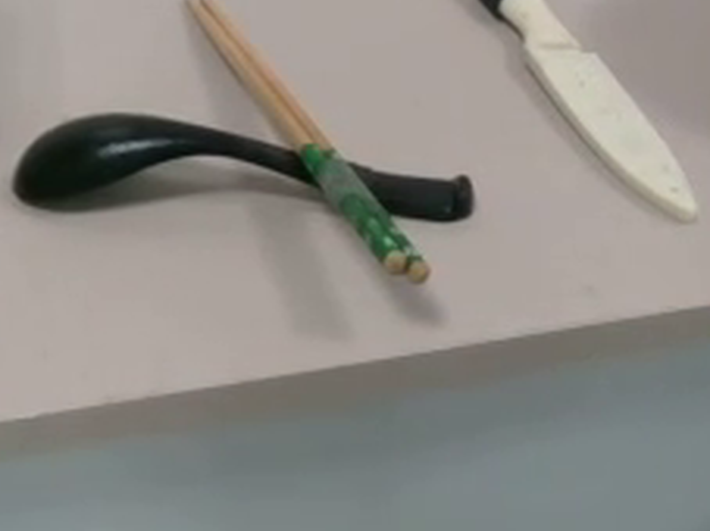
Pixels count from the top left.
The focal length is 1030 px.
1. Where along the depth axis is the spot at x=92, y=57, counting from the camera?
17.2 inches
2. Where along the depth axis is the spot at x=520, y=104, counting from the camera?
16.2 inches
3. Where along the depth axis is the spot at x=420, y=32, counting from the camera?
17.9 inches
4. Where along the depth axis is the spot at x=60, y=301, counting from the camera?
12.8 inches
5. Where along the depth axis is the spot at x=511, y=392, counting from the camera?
13.7 inches
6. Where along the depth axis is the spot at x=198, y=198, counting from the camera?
14.3 inches
